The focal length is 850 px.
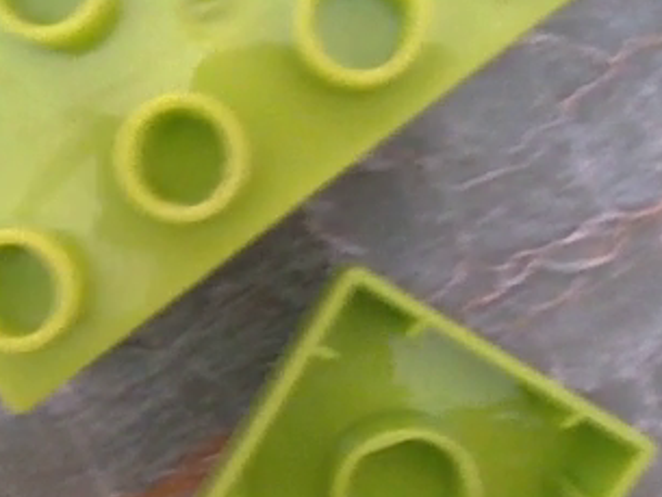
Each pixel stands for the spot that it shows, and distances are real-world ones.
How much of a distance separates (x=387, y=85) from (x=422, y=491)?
40 mm

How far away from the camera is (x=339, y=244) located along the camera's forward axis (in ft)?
0.282

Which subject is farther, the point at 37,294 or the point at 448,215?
the point at 448,215

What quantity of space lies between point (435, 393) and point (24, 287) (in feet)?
0.132

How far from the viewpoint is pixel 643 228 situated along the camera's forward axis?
0.088 metres

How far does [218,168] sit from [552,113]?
3.7cm

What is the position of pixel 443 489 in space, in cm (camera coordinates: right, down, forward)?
(1.1, 2.4, 8.3)

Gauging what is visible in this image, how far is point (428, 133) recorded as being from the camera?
3.37 inches

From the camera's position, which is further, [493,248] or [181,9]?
[493,248]

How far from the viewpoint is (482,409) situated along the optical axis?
84mm

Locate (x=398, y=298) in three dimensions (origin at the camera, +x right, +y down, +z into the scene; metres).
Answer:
(0.006, 0.005, 0.079)

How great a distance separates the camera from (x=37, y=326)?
6.6cm

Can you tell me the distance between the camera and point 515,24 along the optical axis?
2.61 inches

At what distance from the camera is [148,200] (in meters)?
0.063

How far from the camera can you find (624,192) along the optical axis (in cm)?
8.8

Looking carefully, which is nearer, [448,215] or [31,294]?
[31,294]

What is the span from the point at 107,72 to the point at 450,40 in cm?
2.6

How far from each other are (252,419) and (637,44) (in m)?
0.052

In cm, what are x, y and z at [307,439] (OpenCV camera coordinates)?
(-0.2, 1.9, 8.2)

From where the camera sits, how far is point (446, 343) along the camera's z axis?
8.3cm
